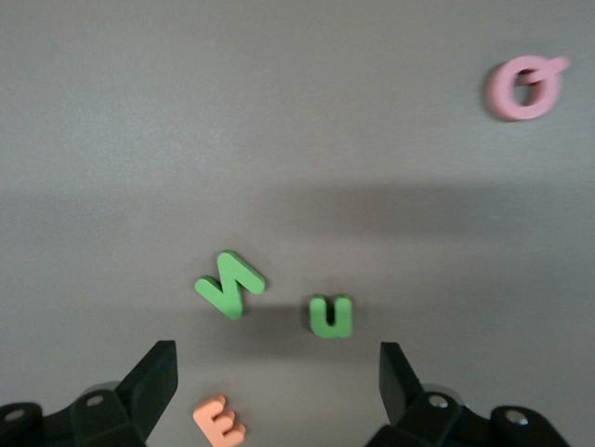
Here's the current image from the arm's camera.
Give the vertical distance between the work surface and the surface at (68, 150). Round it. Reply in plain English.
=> The surface at (68, 150) is 0 inches above the work surface.
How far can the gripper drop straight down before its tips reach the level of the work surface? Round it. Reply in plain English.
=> The tool tip's height over the work surface is 2 inches.
